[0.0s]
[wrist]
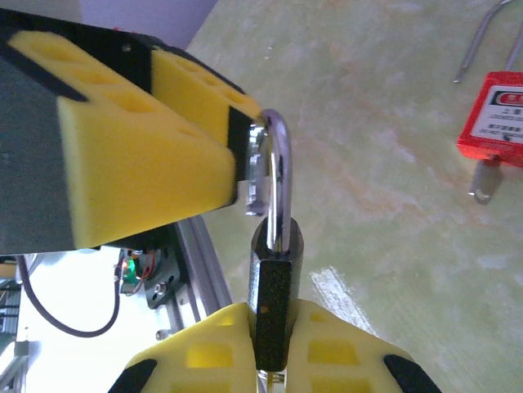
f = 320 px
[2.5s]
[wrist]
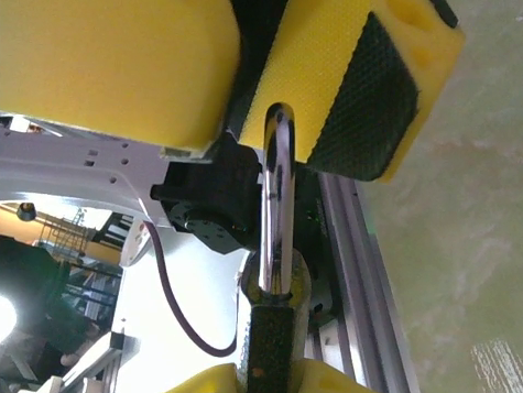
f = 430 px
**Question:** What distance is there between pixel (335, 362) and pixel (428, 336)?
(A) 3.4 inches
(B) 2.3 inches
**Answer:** (A) 3.4 inches

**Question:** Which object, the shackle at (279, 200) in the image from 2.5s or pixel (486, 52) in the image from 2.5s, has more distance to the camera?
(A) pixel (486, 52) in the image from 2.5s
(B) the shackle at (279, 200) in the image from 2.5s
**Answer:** (A) pixel (486, 52) in the image from 2.5s

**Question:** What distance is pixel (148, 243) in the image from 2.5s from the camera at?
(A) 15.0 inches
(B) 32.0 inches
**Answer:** (B) 32.0 inches

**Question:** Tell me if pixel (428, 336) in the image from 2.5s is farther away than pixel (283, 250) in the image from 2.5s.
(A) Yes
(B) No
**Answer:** (A) Yes

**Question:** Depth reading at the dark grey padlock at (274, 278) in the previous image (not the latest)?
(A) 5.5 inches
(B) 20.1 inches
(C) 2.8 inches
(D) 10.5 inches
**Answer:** (C) 2.8 inches

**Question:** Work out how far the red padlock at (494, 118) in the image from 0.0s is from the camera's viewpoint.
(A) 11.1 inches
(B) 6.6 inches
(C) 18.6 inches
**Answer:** (B) 6.6 inches

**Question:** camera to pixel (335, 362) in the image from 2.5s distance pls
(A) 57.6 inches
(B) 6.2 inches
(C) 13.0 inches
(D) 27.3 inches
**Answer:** (C) 13.0 inches

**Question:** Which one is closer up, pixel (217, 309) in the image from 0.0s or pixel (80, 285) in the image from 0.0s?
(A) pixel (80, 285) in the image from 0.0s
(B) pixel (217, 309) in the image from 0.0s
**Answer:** (B) pixel (217, 309) in the image from 0.0s

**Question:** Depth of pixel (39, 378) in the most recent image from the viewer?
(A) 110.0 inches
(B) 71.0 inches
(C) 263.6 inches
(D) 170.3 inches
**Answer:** (A) 110.0 inches

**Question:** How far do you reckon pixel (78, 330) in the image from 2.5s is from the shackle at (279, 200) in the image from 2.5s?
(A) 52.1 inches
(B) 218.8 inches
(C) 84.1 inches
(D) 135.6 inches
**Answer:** (D) 135.6 inches

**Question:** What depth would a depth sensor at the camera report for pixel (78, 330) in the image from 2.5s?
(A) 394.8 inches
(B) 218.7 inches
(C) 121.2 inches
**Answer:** (C) 121.2 inches

